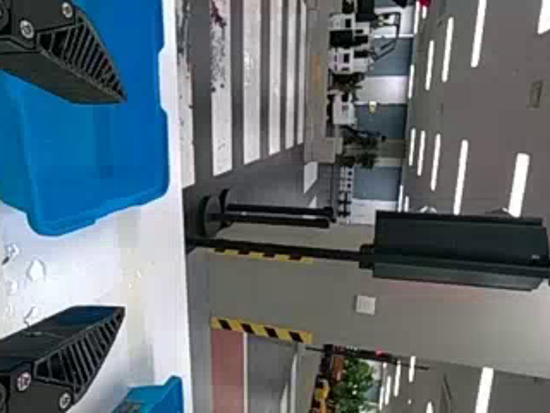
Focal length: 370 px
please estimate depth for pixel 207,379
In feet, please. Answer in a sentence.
The camera depth at pixel 207,379 is 9.6 feet.
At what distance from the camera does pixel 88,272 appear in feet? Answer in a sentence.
In camera coordinates, pixel 88,272 has a depth of 1.6 feet.
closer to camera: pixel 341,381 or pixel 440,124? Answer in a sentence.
In this photo, of pixel 341,381 and pixel 440,124, the one closer to the camera is pixel 440,124.
